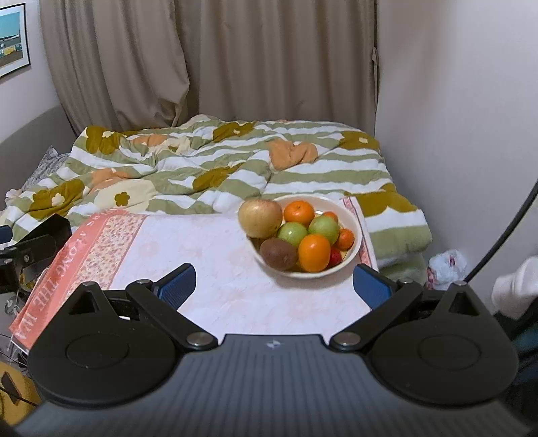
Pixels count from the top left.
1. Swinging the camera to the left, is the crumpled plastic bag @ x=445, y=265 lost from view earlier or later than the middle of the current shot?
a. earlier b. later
a
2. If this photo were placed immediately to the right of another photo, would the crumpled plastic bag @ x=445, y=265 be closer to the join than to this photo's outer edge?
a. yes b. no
b
